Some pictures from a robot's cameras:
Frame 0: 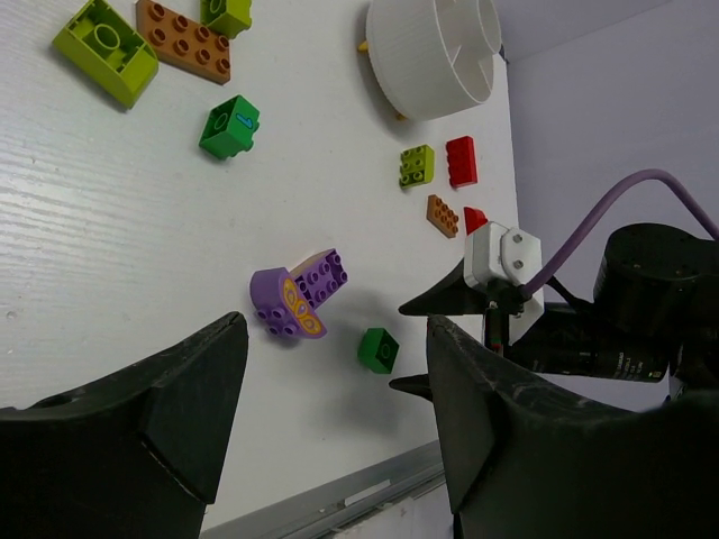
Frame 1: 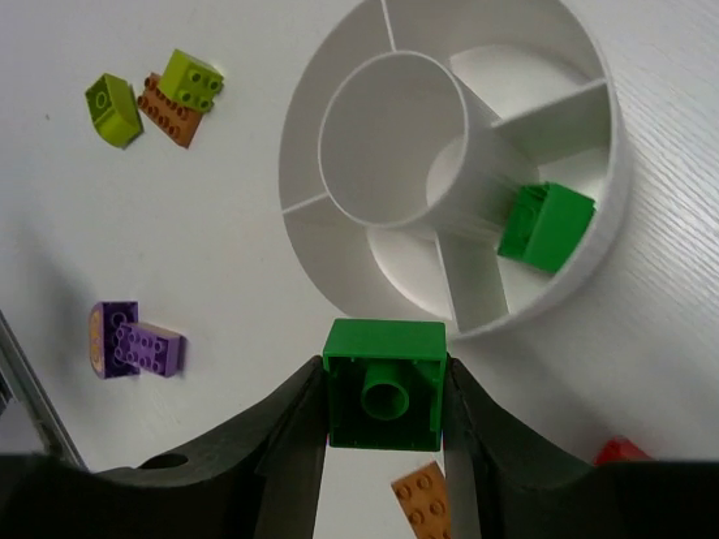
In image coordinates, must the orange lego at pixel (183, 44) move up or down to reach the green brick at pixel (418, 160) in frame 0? down
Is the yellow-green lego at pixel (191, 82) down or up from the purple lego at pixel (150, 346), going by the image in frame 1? up
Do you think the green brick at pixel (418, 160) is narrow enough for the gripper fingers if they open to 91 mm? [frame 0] yes
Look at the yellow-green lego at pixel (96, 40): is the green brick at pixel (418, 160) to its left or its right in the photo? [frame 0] right
